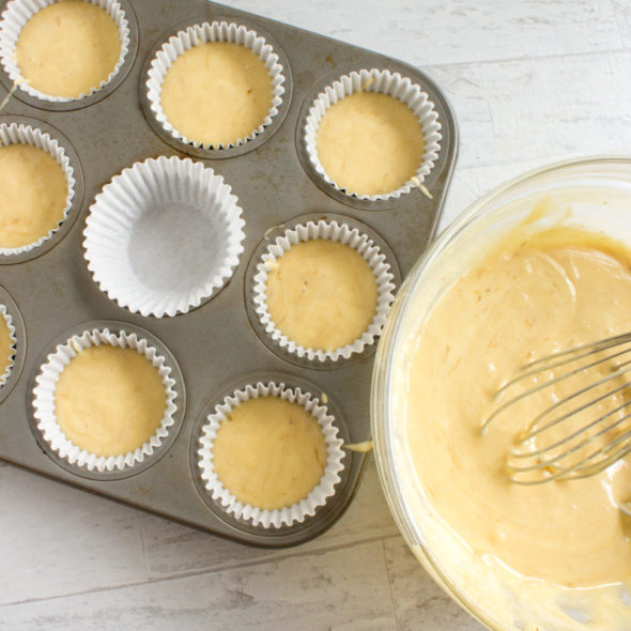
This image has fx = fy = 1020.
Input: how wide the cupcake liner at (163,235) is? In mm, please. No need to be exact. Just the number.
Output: 73
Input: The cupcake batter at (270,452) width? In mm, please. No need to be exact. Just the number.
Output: 51
